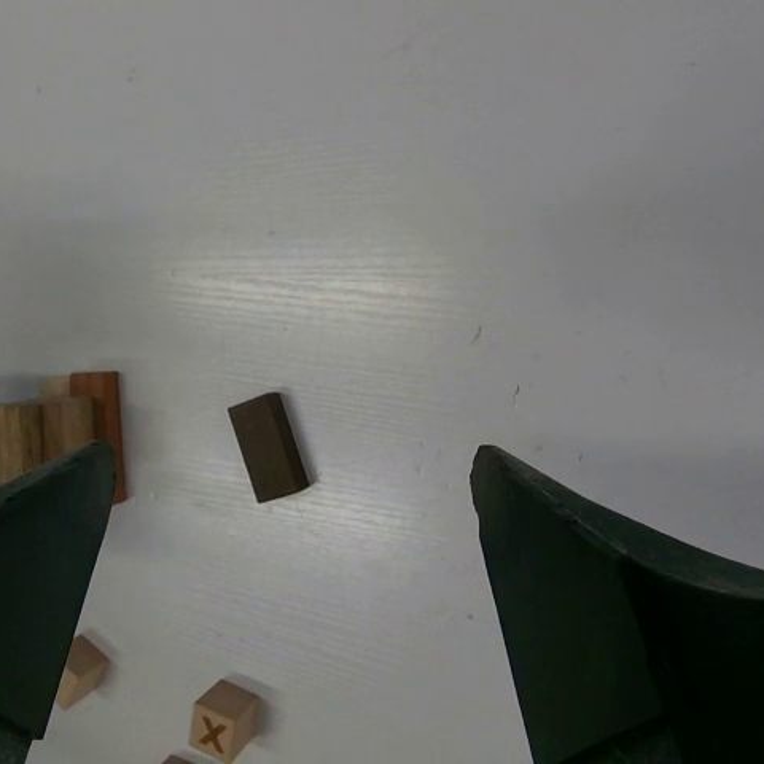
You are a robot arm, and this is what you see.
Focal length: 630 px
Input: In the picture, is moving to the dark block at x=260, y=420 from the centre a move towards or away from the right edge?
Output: Away from
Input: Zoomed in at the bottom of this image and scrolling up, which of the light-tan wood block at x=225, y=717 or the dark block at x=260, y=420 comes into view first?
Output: The light-tan wood block
